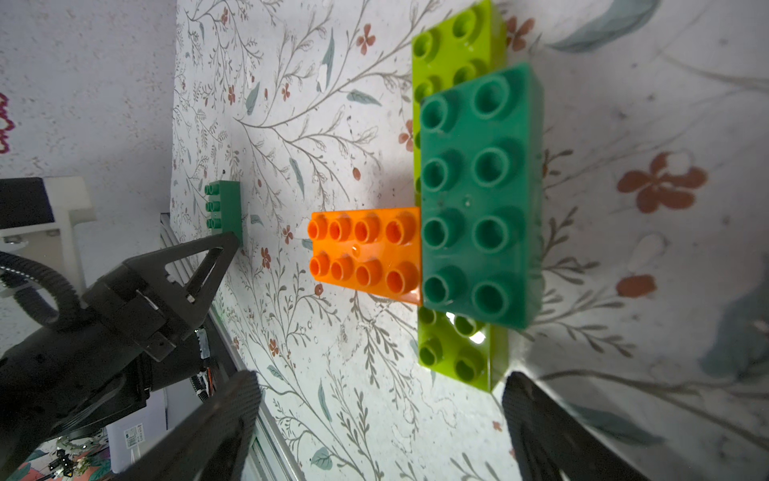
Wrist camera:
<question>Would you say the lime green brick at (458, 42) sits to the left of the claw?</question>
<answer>No</answer>
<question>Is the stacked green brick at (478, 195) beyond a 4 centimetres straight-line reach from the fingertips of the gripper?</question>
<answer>Yes</answer>
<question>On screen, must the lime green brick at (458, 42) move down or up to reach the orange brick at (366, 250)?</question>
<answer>down</answer>
